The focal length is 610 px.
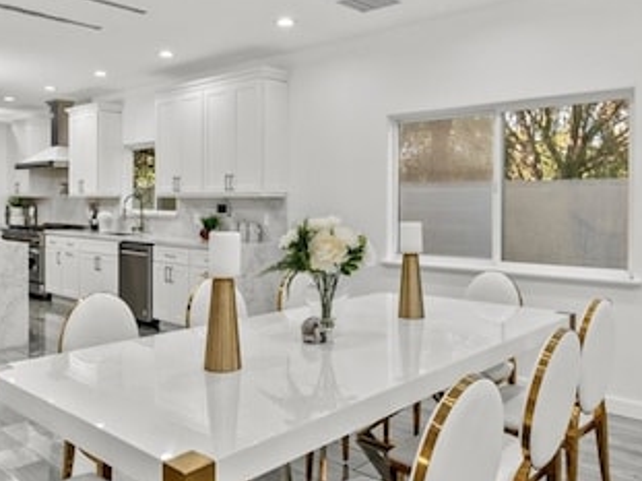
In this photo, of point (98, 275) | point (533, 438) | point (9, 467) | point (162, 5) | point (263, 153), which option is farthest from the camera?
point (98, 275)

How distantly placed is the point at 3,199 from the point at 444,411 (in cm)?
888

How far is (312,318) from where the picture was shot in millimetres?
2508

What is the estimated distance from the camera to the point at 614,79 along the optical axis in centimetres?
378

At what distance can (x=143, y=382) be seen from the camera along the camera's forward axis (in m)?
1.85

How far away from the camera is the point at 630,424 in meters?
3.78

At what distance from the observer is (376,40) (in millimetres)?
4881

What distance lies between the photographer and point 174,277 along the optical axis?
5.87 meters

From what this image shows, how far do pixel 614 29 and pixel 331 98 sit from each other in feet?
7.32

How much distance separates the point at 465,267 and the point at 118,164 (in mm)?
4689

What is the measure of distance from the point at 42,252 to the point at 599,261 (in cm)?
642

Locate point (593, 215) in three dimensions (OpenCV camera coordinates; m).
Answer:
(1.74, -0.17, 4.05)

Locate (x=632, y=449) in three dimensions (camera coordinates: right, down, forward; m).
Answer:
(1.63, 1.08, 3.42)

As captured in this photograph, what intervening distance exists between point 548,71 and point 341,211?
1.95 metres

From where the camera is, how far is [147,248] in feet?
20.1

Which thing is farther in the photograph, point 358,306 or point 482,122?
point 482,122

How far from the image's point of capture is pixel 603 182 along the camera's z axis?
13.1 ft

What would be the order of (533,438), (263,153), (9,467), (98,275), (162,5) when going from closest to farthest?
(533,438)
(9,467)
(162,5)
(263,153)
(98,275)

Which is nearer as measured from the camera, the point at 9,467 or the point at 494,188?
the point at 9,467

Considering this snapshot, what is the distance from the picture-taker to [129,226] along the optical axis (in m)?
7.40

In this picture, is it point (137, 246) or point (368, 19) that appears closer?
point (368, 19)

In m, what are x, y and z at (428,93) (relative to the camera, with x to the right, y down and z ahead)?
(0.80, -1.11, 4.59)

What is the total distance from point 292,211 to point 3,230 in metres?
4.96
